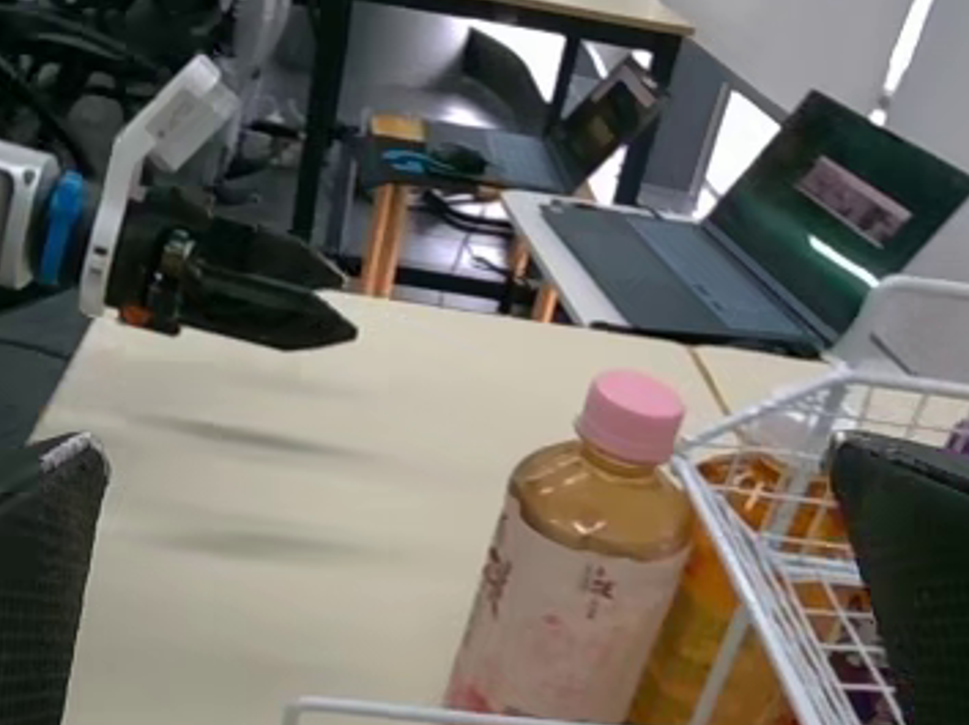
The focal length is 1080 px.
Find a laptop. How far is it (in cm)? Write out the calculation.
Location: (836, 209)
Edge pixels: (621, 310), (952, 165)
Size in pixels = √((952 - 621)² + (310 - 165)²) = 361 px
Actual size ≈ 39.2 cm
Depth = focal length × actual size / size in pixels = 1080 × 39.2 / 361 = 117.3 cm
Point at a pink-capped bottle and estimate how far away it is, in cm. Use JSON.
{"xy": [587, 554], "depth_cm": 33.4}
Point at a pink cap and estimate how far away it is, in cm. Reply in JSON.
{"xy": [636, 414], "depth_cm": 33.2}
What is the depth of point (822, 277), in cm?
118.9
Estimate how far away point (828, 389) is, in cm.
26.4
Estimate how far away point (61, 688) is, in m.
0.090
